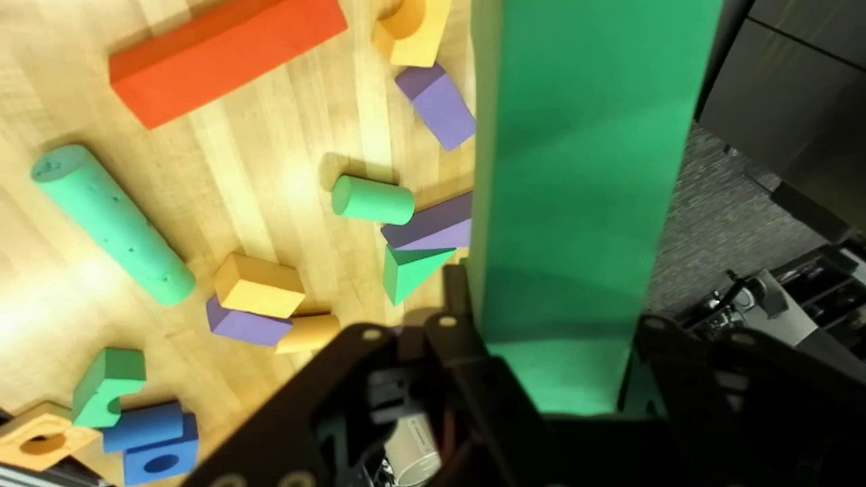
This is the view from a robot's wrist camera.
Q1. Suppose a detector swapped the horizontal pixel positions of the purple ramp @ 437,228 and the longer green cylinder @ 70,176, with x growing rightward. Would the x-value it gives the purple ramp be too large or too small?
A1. Too small

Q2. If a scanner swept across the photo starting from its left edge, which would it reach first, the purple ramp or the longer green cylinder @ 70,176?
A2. The longer green cylinder

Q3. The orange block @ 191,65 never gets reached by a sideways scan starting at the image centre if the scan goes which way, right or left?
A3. Right

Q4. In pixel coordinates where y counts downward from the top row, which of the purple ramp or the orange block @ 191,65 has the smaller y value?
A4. The orange block

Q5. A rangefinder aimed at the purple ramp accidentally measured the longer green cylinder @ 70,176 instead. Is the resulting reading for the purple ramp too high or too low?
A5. Too low

